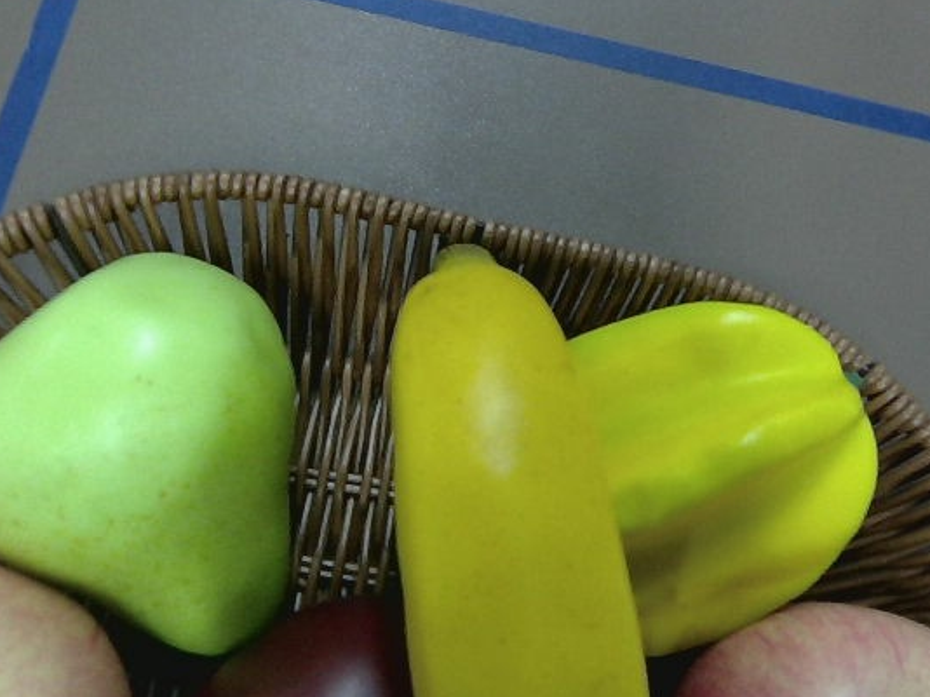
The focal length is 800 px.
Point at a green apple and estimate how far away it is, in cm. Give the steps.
Location: (110, 450)
Endpoints: (68, 588), (227, 272)
Size in the image = sqrt((227 - 68)^2 + (588 - 272)^2) = 354 px
Physical size ≈ 7.1 cm
Distance = focal length * physical size / size in the image = 800 * 7.1 / 354 = 16.0 cm
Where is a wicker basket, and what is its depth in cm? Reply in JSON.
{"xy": [331, 253], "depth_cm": 20.5}
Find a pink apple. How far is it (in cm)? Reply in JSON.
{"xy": [826, 680], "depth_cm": 15.1}
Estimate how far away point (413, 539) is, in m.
0.123
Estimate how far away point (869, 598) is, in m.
0.209
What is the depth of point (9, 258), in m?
0.190
